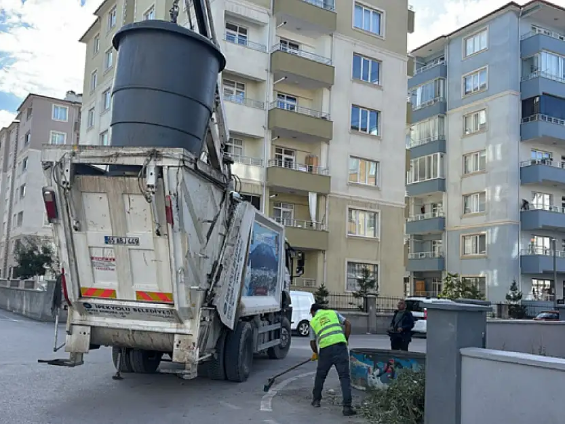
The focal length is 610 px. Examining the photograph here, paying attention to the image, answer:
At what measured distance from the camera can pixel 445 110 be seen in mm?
41857

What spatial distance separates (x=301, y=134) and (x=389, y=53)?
25.6ft

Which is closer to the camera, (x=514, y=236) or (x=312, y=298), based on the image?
(x=312, y=298)

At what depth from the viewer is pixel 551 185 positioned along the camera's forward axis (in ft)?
127

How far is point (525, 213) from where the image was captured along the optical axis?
3677 cm

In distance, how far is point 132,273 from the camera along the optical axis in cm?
786

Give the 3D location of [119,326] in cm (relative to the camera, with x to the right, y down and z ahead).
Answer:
(-218, 153, 807)

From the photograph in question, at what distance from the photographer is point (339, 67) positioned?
99.9 ft

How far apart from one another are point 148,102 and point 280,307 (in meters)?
6.30

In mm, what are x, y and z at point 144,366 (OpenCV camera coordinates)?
(-2353, 2642, 10358)

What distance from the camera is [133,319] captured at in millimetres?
8012

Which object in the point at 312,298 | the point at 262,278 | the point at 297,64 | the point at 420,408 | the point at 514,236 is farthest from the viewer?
the point at 514,236

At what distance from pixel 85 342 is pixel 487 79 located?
3635cm

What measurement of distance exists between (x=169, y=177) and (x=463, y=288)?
28.4 meters

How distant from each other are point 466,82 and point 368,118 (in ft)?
42.2

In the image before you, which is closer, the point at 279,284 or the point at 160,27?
the point at 160,27

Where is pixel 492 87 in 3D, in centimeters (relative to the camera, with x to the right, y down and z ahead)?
(1317, -778, 3891)

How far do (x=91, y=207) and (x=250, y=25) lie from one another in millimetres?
22065

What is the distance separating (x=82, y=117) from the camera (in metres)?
38.6

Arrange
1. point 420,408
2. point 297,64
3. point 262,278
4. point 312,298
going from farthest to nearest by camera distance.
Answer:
1. point 297,64
2. point 312,298
3. point 262,278
4. point 420,408

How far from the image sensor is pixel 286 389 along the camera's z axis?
32.3 ft

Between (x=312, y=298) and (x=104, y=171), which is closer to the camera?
(x=104, y=171)

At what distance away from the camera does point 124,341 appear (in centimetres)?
819
